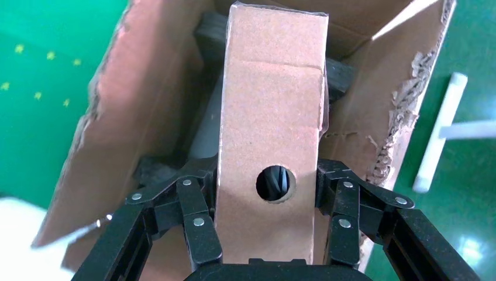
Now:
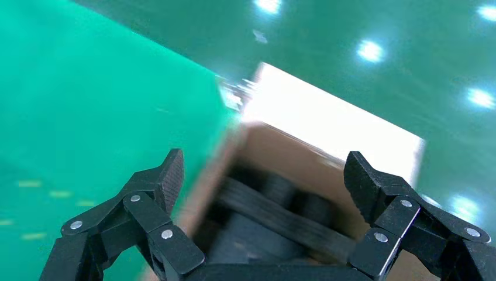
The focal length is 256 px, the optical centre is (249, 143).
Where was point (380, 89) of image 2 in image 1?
out of view
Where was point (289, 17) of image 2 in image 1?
out of view
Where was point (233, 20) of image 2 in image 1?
out of view
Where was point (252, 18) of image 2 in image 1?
out of view
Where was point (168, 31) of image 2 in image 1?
out of view
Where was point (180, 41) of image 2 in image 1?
out of view
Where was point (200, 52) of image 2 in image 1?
out of view
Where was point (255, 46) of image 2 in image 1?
out of view
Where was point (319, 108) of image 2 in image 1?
out of view
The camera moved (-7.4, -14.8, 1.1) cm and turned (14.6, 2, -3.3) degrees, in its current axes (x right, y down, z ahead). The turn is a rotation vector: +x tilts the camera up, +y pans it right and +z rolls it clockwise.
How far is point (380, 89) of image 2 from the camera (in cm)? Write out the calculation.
In image 1: out of view, so can't triangulate
Depth ≈ 58.7 cm
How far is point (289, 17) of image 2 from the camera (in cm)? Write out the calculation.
In image 1: out of view, so can't triangulate
Depth ≈ 60.8 cm
